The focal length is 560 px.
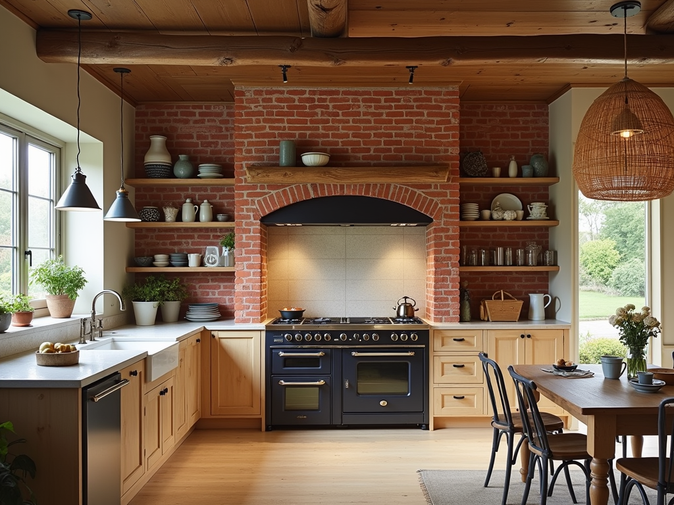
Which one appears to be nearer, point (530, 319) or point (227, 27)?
point (227, 27)

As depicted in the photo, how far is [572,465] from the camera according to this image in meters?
4.15

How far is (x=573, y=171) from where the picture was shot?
319cm

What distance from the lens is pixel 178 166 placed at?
529 centimetres

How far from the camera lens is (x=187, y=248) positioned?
5.58 m

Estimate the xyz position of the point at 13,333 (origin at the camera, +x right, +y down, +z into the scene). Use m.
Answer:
(-1.95, 0.49, 3.38)

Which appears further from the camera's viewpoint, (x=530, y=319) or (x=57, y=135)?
(x=530, y=319)

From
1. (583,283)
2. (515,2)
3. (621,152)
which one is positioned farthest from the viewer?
(583,283)

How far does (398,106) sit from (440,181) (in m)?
0.80

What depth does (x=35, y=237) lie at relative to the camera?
4324 mm

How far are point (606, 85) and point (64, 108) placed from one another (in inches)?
178

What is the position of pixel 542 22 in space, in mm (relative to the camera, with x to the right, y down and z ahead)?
(1420, -1593, 3871)

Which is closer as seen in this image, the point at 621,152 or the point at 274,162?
the point at 621,152

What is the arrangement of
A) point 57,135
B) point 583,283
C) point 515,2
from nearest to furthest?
1. point 515,2
2. point 57,135
3. point 583,283

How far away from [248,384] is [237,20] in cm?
295

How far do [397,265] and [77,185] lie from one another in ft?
10.2

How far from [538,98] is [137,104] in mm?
3941

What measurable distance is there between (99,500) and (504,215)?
160 inches

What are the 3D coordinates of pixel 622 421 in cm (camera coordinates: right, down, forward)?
(142, 84, 278)

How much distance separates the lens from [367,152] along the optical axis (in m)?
5.08

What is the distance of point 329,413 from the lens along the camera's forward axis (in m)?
4.90

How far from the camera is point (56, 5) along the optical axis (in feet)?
11.4

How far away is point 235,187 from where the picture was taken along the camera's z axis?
507 cm
